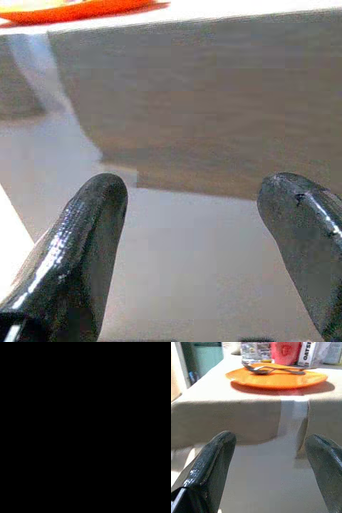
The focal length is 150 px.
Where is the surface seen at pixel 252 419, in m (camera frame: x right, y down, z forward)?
(-0.006, -0.014, 0.252)

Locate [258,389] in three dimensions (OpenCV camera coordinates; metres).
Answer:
(0.003, -0.072, 0.275)

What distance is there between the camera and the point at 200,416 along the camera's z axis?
0.814 ft

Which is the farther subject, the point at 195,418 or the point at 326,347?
the point at 326,347

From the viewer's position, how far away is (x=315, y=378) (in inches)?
12.32

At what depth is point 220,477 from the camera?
0.074 metres

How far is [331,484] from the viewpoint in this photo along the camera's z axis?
70mm

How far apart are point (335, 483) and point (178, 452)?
0.280 meters

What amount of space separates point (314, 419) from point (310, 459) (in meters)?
0.179

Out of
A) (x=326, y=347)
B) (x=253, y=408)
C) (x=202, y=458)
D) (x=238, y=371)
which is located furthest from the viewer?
(x=326, y=347)

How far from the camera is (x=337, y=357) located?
20.10 inches

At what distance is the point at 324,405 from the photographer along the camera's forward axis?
0.245m

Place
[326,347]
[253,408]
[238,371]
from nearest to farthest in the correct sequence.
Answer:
[253,408] < [238,371] < [326,347]

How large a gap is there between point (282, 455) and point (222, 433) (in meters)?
0.255

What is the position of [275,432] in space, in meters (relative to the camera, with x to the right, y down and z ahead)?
(0.037, 0.010, 0.276)

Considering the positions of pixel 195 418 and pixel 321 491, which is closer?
pixel 321 491

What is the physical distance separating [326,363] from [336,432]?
0.389 meters

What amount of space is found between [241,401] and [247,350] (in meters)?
0.436

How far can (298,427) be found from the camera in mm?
273

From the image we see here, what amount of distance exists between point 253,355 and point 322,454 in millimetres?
594

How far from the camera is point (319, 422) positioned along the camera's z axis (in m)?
0.265

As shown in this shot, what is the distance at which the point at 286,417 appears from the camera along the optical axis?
25.5 centimetres

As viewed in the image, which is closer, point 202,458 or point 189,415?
point 202,458
